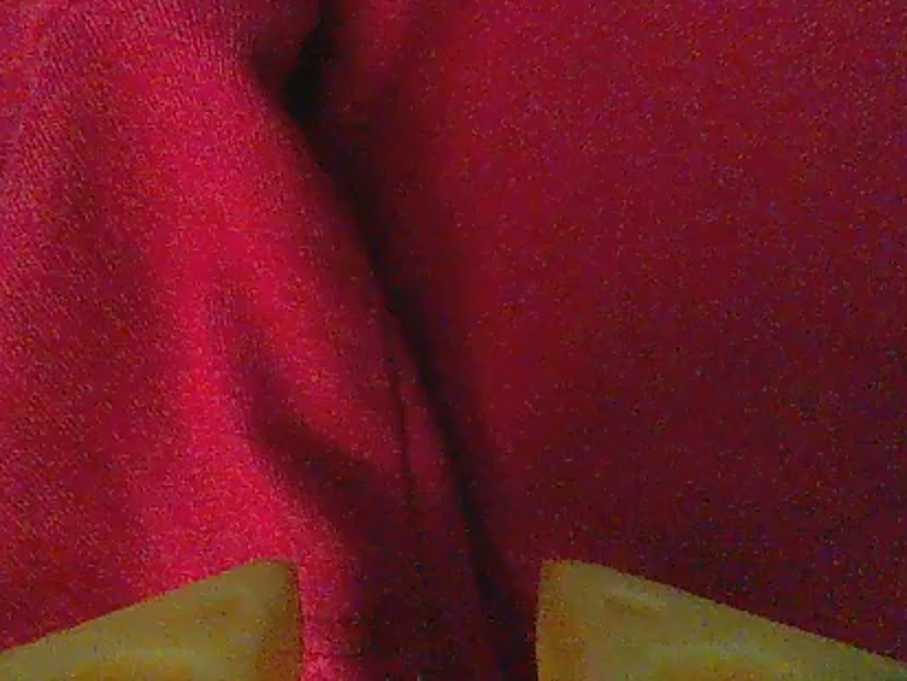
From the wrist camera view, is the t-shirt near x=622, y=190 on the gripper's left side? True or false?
False
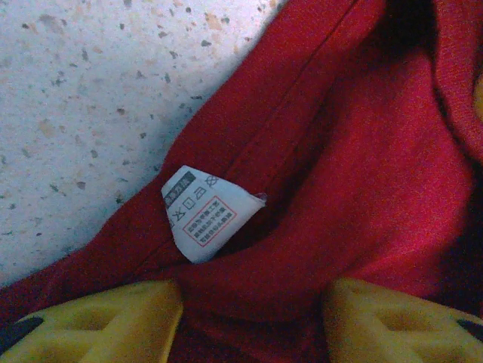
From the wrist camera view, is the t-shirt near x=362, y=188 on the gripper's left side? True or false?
False
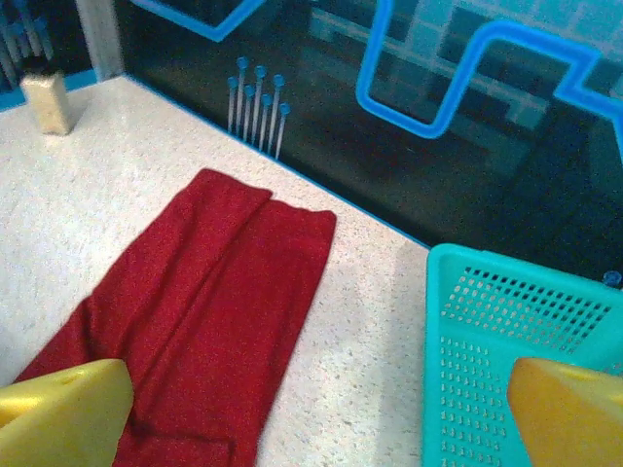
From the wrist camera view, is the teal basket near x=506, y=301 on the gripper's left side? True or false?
False
